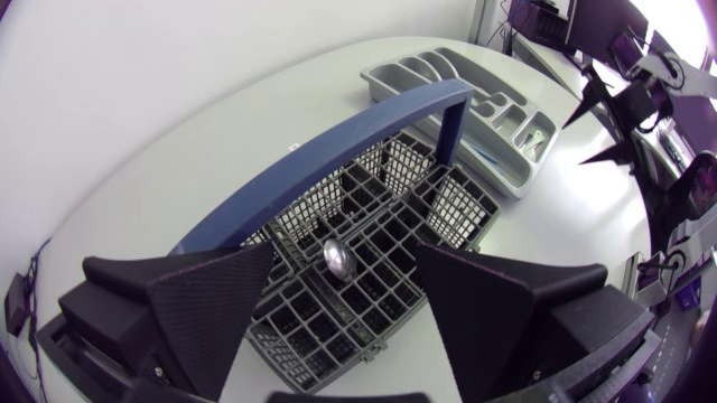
Q: Is the point at <186, 362> farther from the camera than the point at <472, 243>?
A: No
B: Yes
A: A
Q: Estimate the true distance between the point at <301, 95> and the point at <231, 133>.
A: 31.8 centimeters
B: 61.1 centimeters
C: 16.6 centimeters
D: 117.2 centimeters
A: C
Q: what depth is the point at <231, 133> at
A: 64.7 centimeters
B: 43.9 centimeters
A: B
Q: Which is at a greater distance from the camera, the point at <532, 157> or the point at <281, 110>?
A: the point at <532, 157>
B: the point at <281, 110>
A: B
